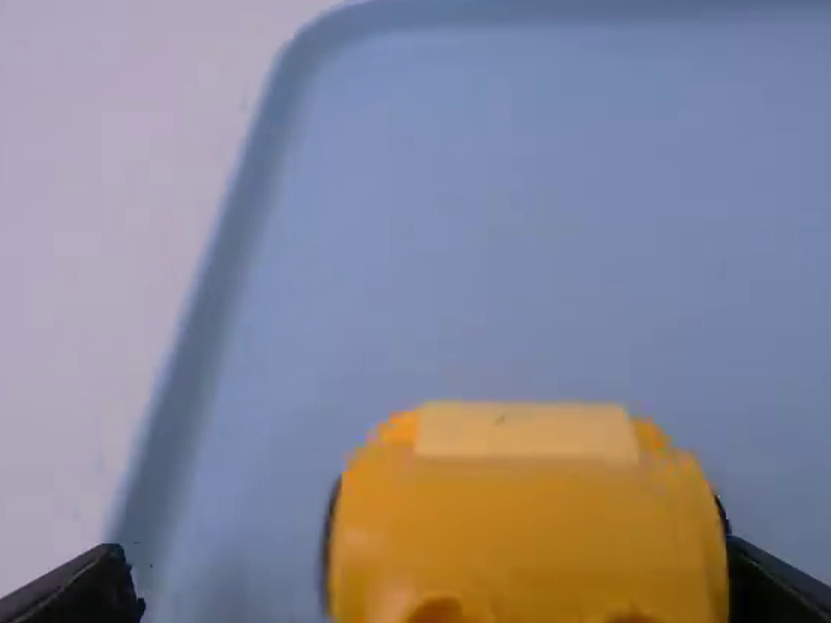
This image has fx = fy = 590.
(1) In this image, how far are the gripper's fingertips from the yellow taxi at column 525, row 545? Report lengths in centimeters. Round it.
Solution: 3 cm.
